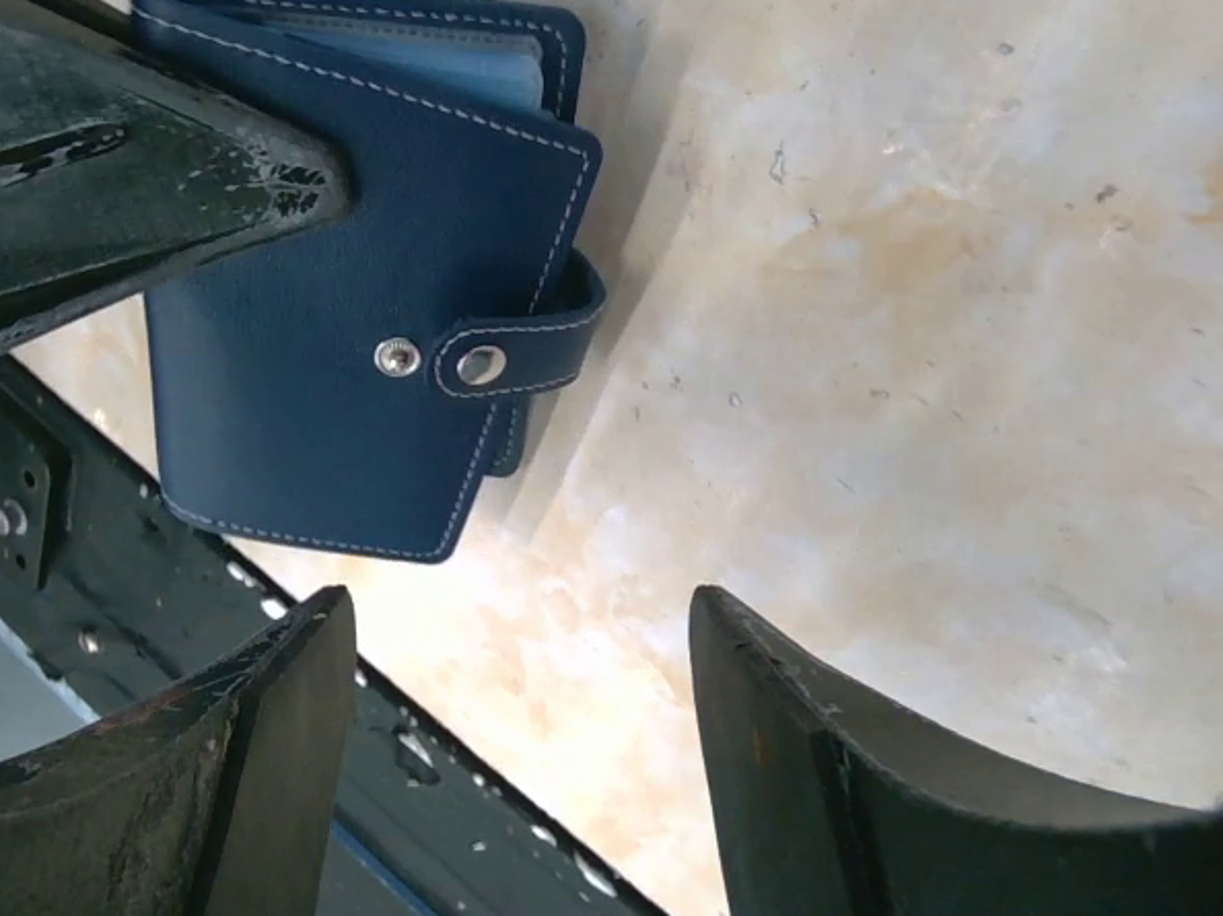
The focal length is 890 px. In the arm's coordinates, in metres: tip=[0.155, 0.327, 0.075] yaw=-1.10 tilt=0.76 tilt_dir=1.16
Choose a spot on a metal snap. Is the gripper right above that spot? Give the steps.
Metal snap: pixel (482, 363)
Where the gripper would land: (667, 497)
Offset right in the image ~ -0.023 m
Offset up in the image ~ 0.034 m
Image right, in the arm's axes = (cos(yaw), sin(yaw)) = (cos(-1.10), sin(-1.10)) = (0.454, -0.891)
Image up, in the arm's axes = (-sin(yaw), cos(yaw)) = (0.891, 0.454)
Move = offset right * image right + offset up * image up = -0.023 * (0.454, -0.891) + 0.034 * (0.891, 0.454) = (0.020, 0.036) m
New position = tip + move = (0.155, 0.327) + (0.020, 0.036) = (0.175, 0.363) m
Length of the move = sqrt(0.020**2 + 0.036**2) = 0.041 m
Lined up (within 0.02 m)? 0.041 >= 0.02, so no
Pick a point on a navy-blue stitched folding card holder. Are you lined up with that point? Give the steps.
Navy-blue stitched folding card holder: pixel (361, 346)
Where the gripper would land: (667, 497)
Offset right in the image ~ -0.046 m
Offset up in the image ~ 0.036 m
Image right, in the arm's axes = (cos(yaw), sin(yaw)) = (cos(-1.10), sin(-1.10)) = (0.454, -0.891)
Image up, in the arm's axes = (-sin(yaw), cos(yaw)) = (0.891, 0.454)
Move = offset right * image right + offset up * image up = -0.046 * (0.454, -0.891) + 0.036 * (0.891, 0.454) = (0.011, 0.057) m
New position = tip + move = (0.155, 0.327) + (0.011, 0.057) = (0.166, 0.384) m
Length of the move = sqrt(0.011**2 + 0.057**2) = 0.058 m
Lined up (within 0.02 m)? 0.058 >= 0.02, so no
